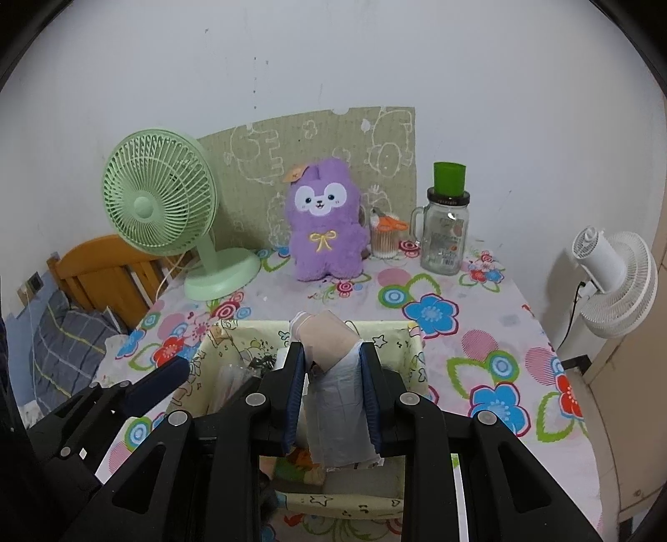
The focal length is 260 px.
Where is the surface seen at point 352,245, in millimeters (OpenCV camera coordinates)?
(35, -67, 422)

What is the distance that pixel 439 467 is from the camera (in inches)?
1.86

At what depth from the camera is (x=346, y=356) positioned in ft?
0.380

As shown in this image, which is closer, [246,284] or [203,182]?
[203,182]

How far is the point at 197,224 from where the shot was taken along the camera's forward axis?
0.342 metres

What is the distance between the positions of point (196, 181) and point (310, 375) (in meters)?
0.313

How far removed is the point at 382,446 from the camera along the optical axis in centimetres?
6.4

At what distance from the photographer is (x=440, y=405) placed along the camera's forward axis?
23.4 centimetres

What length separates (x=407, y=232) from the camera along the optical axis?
1.524ft

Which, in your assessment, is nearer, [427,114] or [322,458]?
[322,458]

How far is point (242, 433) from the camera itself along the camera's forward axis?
61mm

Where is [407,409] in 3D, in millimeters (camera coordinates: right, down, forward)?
(24, 38, 71)

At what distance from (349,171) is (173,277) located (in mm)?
516

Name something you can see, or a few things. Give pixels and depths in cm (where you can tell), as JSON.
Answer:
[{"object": "clear bag", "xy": [339, 417]}, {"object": "white fan", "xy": [613, 282]}, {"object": "yellow cartoon-print fabric basket", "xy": [410, 347], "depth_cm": 19.9}]

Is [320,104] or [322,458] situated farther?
[320,104]

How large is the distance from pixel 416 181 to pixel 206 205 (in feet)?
1.272

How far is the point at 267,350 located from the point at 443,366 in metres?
0.201

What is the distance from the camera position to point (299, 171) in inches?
17.43
